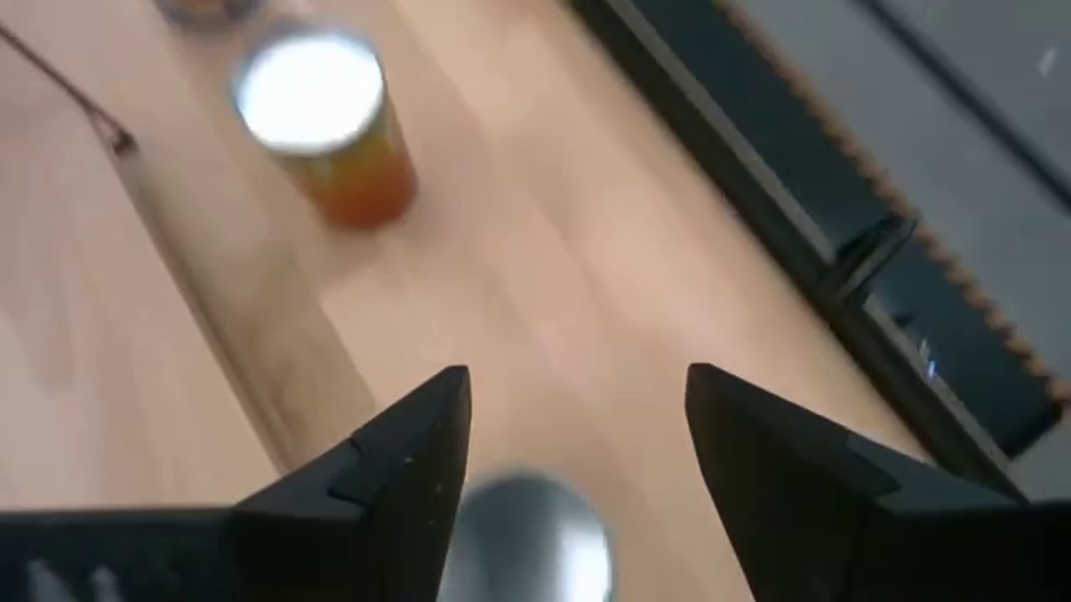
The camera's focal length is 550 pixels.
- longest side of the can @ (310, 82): 10.4 cm
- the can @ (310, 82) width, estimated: 5.5 cm
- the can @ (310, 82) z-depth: 23.9 cm
